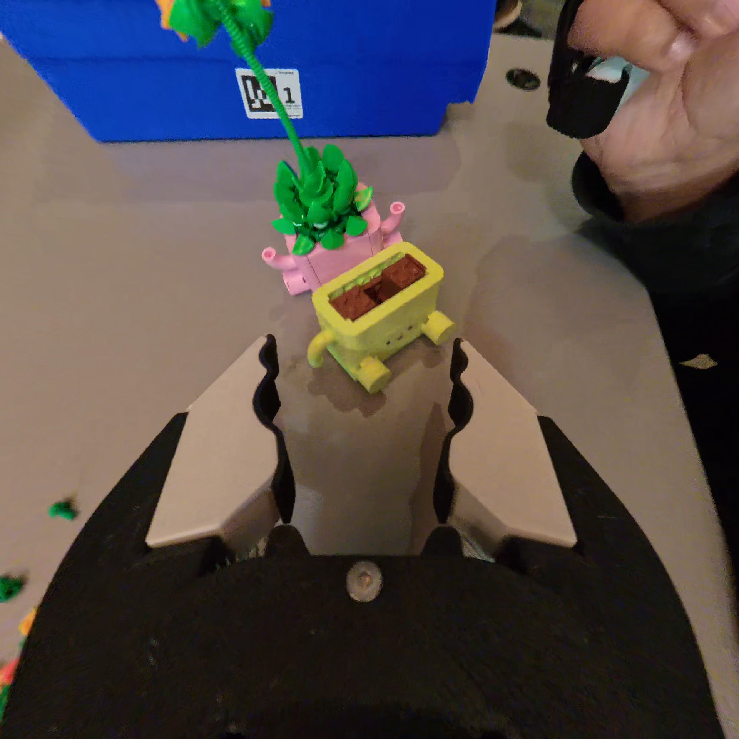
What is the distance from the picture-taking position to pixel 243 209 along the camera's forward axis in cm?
21.9

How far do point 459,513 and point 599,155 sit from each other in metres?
0.206

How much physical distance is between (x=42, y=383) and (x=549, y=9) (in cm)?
296.5

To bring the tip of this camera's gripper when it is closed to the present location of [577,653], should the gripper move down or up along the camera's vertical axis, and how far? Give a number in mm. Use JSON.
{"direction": "down", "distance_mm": 54}

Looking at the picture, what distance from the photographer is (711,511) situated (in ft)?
0.554

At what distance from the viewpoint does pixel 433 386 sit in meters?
0.184

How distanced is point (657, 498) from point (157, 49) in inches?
15.14

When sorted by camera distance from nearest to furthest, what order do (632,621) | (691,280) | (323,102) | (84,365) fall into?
(632,621) < (84,365) < (691,280) < (323,102)

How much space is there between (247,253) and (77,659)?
204 millimetres

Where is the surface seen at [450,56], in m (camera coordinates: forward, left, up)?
(0.205, -0.054, 0.207)

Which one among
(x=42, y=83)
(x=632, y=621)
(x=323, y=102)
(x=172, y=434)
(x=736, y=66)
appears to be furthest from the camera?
(x=42, y=83)

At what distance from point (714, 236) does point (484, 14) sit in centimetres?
18.5

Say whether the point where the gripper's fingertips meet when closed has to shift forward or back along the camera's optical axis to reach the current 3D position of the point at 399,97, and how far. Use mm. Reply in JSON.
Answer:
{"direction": "forward", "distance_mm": 74}

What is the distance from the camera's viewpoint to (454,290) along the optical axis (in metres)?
0.209

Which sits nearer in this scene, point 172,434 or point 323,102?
point 172,434

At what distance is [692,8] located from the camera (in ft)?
0.327

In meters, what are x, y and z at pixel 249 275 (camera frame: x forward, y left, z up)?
(0.201, 0.078, 0.061)

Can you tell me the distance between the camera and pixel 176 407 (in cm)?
16.8

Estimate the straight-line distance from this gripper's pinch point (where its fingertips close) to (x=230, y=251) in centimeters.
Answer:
12.5

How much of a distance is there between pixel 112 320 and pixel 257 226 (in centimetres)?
10.7

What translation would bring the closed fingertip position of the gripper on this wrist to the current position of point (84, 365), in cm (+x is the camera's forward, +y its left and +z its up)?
(1.9, 15.8, -1.2)

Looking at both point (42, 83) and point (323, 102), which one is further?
point (42, 83)

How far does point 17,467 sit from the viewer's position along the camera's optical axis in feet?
0.498

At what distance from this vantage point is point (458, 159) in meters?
0.255

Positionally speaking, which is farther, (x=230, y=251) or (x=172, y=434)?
(x=230, y=251)

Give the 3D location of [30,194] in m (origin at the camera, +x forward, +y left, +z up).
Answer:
(0.209, 0.229, 0.118)

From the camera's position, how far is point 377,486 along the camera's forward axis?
0.162 m
